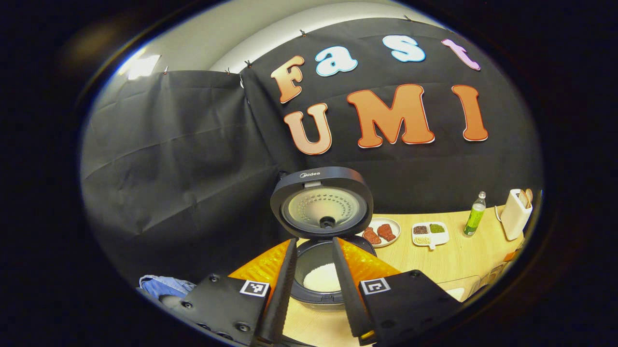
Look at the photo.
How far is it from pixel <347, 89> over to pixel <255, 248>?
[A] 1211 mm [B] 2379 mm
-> A
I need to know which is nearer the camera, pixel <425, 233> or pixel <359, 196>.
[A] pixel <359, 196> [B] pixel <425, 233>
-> A
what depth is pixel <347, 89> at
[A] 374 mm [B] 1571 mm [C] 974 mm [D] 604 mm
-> D
